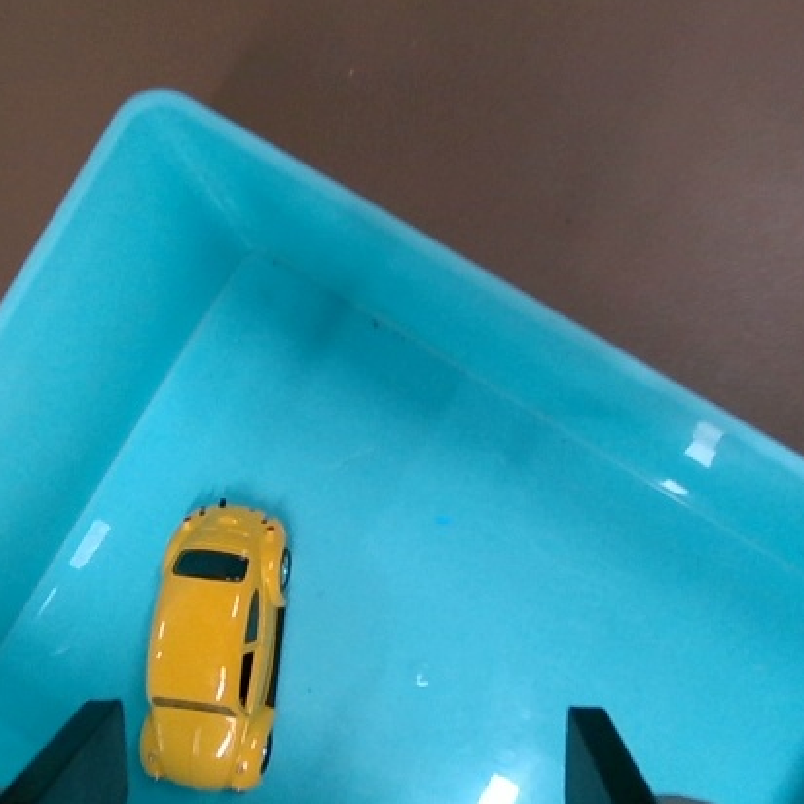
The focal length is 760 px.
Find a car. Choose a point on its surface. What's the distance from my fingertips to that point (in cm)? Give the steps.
Where the fingertips would meet: pixel (352, 723), depth ≈ 16.4 cm
Car: pixel (217, 625), depth ≈ 26.6 cm
Ahead = object depth − fingertip depth = 26.6 − 16.4 = 10.2 cm
Right of the fingertips ≈ -5.4 cm
Down from the fingertips ≈ 0.3 cm
Total distance = √(ahead² + right² + down²) = √(10.2² + (-5.4)² + 0.3²) = 11.5 cm
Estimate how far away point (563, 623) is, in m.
0.290
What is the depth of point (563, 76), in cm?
30.3
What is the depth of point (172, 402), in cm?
30.8
